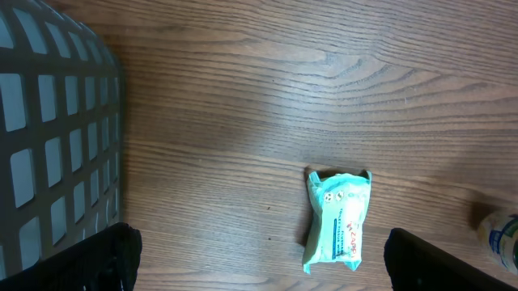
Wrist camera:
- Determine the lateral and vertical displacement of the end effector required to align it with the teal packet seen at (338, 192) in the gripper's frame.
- right by 8.6 cm and down by 9.9 cm
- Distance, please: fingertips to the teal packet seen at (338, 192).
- about 21.0 cm
